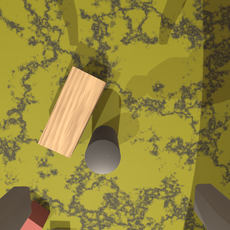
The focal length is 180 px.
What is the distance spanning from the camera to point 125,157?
27.5cm

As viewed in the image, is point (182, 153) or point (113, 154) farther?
point (182, 153)

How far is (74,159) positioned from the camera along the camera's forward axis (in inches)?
10.73

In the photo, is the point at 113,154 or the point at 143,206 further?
the point at 143,206

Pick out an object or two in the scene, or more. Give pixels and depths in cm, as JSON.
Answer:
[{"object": "cube", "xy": [36, 217], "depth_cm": 25.8}, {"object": "block", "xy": [71, 112], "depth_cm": 21.1}, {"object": "cylinder", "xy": [103, 151], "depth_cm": 19.3}]

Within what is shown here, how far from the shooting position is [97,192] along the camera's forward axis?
0.923ft

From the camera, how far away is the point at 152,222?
292 mm

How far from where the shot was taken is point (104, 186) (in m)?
0.28

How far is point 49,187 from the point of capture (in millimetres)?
278

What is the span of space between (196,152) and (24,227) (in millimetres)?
270

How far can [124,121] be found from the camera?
267 mm

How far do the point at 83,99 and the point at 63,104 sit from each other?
0.95 inches

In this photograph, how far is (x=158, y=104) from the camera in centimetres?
26.5

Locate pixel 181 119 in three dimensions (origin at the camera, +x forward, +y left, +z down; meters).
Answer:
(0.269, -0.100, 0.006)

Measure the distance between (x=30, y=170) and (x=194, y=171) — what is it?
0.25 metres

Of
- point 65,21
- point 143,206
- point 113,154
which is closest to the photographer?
point 113,154

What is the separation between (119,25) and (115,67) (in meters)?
0.06

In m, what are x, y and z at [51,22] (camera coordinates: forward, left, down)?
(0.244, 0.085, -0.125)
